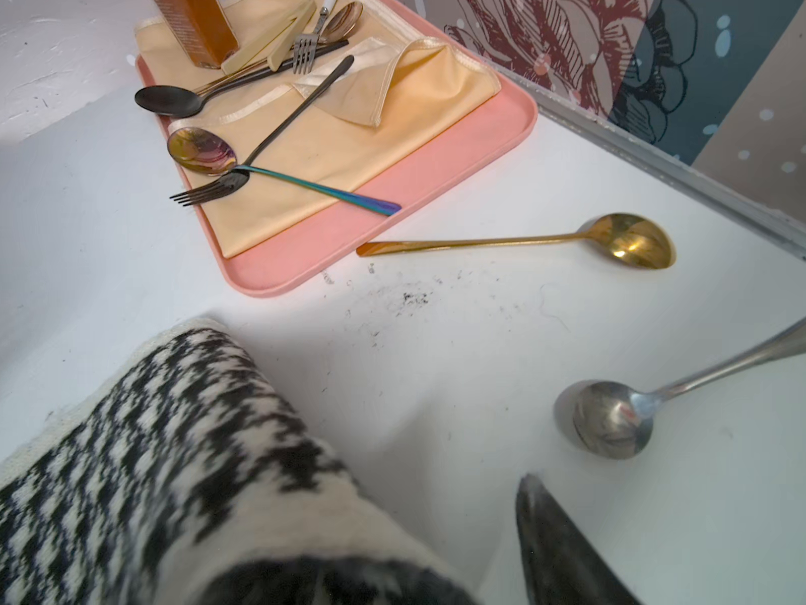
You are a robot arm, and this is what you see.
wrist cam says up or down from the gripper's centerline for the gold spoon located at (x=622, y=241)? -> Up
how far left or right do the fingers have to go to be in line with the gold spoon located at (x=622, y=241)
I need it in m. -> 0.13 meters right
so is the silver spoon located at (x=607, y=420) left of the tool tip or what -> Nope
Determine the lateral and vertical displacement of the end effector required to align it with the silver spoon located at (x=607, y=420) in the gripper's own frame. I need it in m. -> 0.09 meters right, 0.04 meters down
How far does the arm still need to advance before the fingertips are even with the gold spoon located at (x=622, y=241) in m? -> Around 0.15 meters
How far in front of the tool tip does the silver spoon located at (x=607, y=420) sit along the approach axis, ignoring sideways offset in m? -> Around 0.06 meters
